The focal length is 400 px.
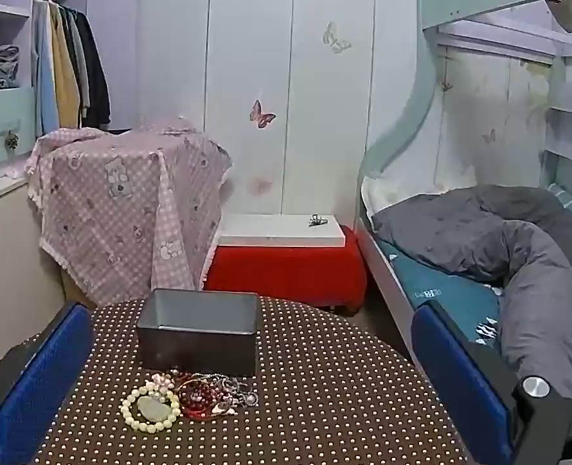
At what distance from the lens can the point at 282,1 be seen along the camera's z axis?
1612 millimetres

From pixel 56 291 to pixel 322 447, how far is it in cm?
126.2

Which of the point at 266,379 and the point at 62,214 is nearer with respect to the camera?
the point at 266,379

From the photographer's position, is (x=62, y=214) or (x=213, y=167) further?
(x=213, y=167)

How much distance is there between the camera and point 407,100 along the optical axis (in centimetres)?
180.6

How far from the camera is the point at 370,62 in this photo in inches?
68.35

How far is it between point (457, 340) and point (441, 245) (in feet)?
4.58

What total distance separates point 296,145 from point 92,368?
1.57 m

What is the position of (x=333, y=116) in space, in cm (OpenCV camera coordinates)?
(23.3, -54.5, 182.6)

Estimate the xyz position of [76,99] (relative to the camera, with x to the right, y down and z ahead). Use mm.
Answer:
(-811, -507, 1327)

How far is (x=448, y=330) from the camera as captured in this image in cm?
9.6

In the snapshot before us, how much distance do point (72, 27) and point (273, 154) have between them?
1095 millimetres

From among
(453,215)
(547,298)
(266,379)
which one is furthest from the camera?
(453,215)

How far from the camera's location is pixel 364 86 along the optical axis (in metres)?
1.78

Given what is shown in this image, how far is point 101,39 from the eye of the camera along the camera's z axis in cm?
152.8

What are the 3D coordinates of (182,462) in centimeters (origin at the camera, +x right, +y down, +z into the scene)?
(-9.5, 22.8, 33.3)

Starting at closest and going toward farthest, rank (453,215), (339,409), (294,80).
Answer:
(339,409) < (453,215) < (294,80)

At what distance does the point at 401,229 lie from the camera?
1556 millimetres

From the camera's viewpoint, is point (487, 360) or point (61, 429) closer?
point (487, 360)

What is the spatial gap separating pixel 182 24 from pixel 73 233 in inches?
42.96

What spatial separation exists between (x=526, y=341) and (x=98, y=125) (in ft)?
5.65

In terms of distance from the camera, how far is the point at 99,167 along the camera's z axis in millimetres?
1137

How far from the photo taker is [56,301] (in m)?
1.27
